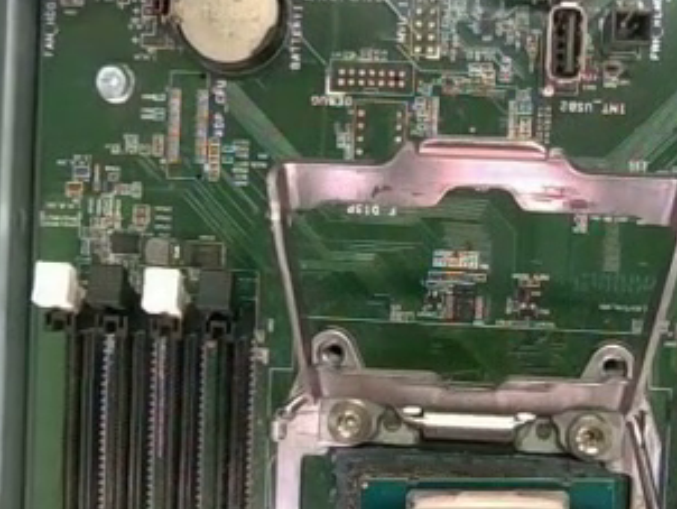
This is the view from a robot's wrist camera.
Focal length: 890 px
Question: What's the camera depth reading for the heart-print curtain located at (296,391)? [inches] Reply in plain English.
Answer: This photo doesn't show any heart-print curtain.

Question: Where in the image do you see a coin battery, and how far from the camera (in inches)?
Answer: (225,12), 6.9 inches

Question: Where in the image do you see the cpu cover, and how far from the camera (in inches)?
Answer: (480,164), 6.8 inches

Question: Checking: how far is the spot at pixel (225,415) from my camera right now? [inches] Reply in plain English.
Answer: Somewhere near 7.1 inches.

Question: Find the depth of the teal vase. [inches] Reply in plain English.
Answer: I can't spot any teal vase.

